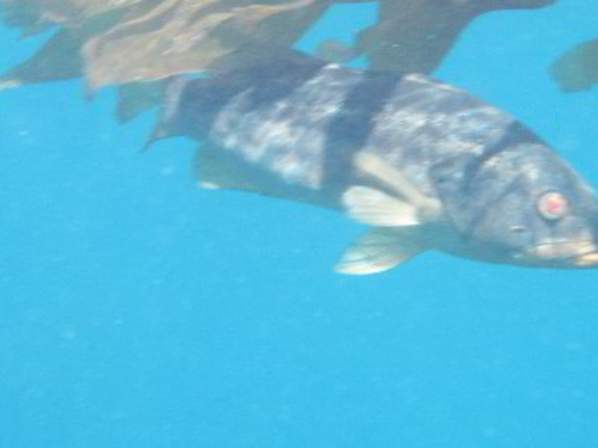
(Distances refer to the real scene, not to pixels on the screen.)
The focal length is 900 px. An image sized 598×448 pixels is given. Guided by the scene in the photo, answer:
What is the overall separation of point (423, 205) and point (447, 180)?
0.51ft

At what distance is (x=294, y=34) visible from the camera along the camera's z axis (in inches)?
182

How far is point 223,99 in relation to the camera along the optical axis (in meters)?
4.90

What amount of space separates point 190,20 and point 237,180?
91 cm

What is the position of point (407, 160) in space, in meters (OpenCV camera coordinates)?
(0.50, -0.30, 4.18)

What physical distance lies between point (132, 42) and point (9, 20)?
165 centimetres

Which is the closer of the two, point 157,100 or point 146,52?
point 146,52

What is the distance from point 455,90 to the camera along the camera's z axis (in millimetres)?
4363

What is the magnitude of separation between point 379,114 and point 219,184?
1005mm

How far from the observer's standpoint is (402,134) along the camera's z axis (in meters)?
4.26

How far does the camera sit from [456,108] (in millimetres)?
4230

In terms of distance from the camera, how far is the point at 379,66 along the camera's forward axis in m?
4.81

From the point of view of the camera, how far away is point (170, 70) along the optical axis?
4.37m

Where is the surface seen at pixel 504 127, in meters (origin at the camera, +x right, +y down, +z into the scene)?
(0.94, -0.45, 4.14)

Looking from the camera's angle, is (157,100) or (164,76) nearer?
(164,76)

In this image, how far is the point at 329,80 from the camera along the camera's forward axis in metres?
4.62

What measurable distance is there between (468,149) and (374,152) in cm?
46

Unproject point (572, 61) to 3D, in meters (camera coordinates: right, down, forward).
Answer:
(1.47, -0.88, 4.83)

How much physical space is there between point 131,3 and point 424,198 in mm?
2005

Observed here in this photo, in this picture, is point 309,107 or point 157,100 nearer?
point 309,107

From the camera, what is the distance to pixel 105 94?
1131 cm
